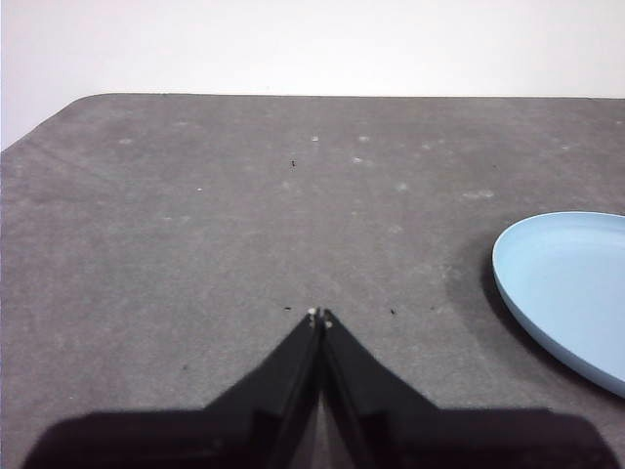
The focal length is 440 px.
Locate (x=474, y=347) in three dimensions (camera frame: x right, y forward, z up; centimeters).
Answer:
(9.7, 28.0, -7.1)

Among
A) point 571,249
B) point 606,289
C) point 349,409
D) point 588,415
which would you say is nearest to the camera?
point 349,409

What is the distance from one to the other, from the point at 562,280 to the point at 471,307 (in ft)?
0.259

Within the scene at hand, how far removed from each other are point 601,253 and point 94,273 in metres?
0.395

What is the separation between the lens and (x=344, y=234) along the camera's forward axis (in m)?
0.387

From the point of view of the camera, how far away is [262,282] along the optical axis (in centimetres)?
32.8

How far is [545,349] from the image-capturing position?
26.1 centimetres

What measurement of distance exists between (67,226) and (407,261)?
292 millimetres

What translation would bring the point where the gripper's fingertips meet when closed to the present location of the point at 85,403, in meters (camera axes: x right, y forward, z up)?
(-0.126, 0.107, -0.063)

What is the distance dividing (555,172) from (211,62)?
53.2 centimetres

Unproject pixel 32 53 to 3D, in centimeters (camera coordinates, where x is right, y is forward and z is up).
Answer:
(-44.7, 69.0, 28.3)

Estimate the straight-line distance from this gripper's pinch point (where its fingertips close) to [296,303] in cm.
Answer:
17.9

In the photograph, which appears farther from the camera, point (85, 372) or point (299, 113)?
point (299, 113)

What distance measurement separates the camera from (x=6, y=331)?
281mm

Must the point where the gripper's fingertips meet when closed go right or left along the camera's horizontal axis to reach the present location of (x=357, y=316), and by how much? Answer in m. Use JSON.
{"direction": "right", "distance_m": 0.026}

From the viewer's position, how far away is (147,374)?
256 millimetres

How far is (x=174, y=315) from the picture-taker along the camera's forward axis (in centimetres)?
29.7

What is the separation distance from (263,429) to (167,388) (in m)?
0.211

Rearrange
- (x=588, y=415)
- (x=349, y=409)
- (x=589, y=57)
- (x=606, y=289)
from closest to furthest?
(x=349, y=409) < (x=588, y=415) < (x=606, y=289) < (x=589, y=57)

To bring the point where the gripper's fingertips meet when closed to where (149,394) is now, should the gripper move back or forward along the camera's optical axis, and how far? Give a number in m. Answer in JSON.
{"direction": "forward", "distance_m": 0.112}

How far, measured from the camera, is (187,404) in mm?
240

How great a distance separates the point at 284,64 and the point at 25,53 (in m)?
0.401

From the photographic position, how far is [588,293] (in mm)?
320

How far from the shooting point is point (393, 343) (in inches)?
11.06

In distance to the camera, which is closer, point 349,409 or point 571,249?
point 349,409

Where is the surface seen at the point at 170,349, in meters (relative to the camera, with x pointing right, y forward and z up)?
(-0.091, 0.272, -0.070)

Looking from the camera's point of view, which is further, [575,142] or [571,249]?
[575,142]
